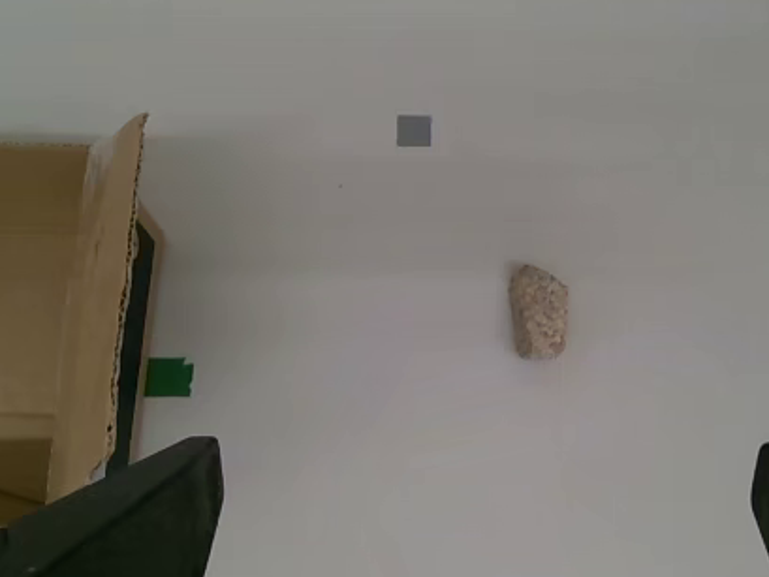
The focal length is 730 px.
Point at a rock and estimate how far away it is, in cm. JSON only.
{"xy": [536, 292], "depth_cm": 47.4}
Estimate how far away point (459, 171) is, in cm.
51.8
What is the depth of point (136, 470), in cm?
9.1
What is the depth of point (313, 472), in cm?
45.5
